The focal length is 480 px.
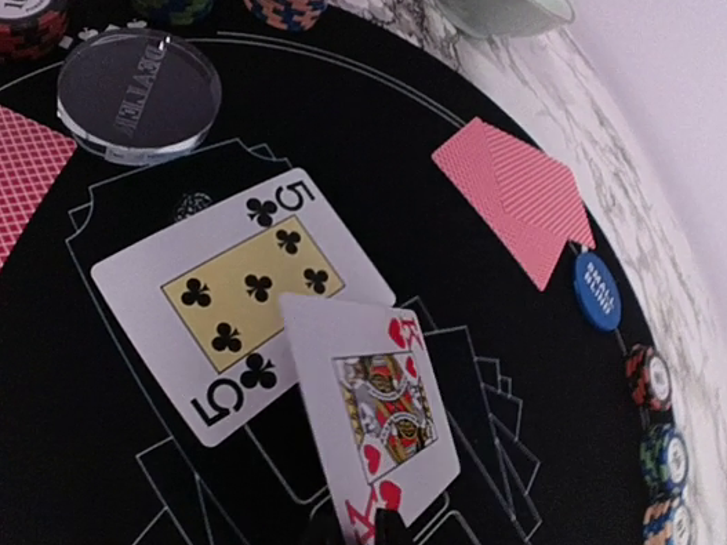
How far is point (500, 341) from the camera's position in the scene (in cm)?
19.9

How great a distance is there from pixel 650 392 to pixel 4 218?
310mm

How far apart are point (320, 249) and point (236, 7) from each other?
129 mm

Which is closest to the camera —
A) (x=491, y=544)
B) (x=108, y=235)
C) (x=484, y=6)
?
(x=108, y=235)

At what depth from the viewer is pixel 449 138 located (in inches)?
9.37

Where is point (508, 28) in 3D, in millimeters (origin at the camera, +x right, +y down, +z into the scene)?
(99, -167, 287)

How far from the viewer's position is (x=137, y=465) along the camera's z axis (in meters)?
0.11

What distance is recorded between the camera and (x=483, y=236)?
0.22m

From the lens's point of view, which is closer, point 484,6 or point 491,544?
point 491,544

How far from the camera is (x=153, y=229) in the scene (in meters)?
0.14

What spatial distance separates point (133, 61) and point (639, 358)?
0.969 feet

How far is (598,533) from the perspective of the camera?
0.623ft

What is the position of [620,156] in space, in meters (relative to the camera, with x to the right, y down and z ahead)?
(0.236, -0.108, 0.387)

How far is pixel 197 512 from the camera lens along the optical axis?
4.45 inches

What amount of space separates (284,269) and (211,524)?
0.08 metres

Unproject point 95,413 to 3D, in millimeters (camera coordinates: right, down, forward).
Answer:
(-71, 37, 109)

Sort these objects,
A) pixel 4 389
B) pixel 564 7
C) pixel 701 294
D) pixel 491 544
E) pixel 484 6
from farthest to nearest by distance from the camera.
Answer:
pixel 701 294
pixel 564 7
pixel 484 6
pixel 491 544
pixel 4 389

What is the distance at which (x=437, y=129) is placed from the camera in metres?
0.24

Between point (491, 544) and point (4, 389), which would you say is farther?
point (491, 544)

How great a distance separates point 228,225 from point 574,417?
17.9 centimetres

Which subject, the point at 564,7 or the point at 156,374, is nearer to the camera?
the point at 156,374

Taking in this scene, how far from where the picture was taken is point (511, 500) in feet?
0.56

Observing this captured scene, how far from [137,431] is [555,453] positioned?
17.2 centimetres
